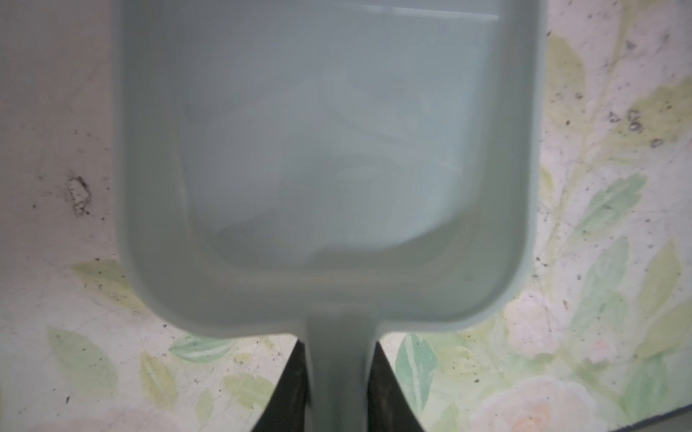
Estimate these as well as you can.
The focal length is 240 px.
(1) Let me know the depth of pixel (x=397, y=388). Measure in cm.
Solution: 6.9 cm
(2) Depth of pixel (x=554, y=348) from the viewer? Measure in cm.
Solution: 14.7 cm
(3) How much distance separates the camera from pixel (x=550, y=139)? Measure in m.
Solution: 0.122 m
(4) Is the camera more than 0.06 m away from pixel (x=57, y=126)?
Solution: yes
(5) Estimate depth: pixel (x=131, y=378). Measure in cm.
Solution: 13.9 cm
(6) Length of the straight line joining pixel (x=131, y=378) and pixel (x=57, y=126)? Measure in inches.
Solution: 5.1 in
